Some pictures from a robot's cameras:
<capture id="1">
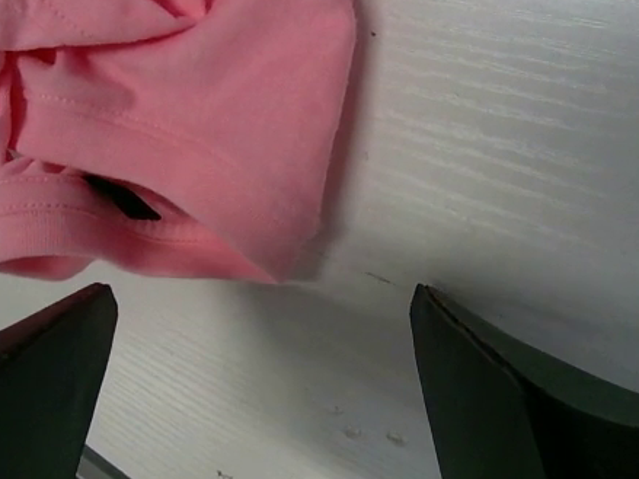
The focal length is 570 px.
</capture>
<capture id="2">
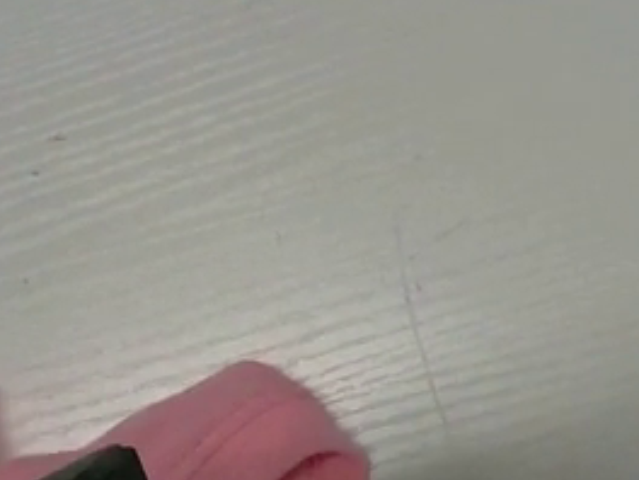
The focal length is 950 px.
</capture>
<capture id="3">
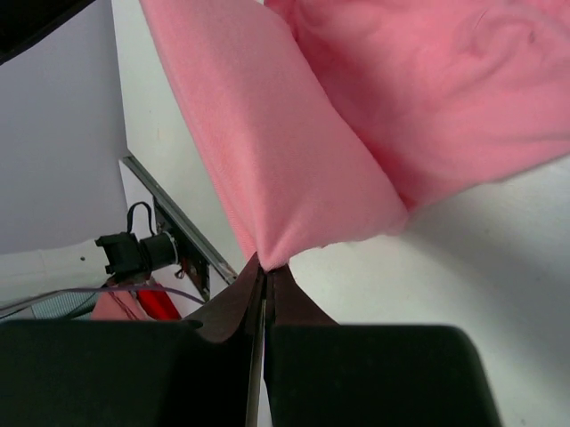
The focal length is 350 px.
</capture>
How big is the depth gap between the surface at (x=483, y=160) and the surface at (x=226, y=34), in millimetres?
41 millimeters.
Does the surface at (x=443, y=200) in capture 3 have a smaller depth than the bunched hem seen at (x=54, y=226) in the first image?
Nope.
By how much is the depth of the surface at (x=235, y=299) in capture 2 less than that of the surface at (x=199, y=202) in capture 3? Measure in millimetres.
306 millimeters.
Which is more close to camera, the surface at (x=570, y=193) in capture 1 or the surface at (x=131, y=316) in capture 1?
The surface at (x=570, y=193) in capture 1.
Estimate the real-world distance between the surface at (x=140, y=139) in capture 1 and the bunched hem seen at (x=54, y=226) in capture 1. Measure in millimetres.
34 millimeters.
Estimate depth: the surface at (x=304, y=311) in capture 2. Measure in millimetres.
229 millimeters.
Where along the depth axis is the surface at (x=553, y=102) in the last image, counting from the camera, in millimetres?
155 millimeters.
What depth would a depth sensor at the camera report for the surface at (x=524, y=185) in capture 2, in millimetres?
233 millimeters.
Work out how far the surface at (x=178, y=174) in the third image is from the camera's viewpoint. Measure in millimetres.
578 millimeters.
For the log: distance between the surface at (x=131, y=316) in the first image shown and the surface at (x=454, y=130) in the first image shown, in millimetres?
149 millimeters.
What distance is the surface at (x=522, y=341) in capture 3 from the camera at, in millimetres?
210 millimeters.
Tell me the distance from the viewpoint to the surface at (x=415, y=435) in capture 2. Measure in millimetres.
220 millimeters.
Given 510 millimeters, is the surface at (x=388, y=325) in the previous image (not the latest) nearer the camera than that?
Yep.
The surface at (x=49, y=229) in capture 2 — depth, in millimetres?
237 millimeters.
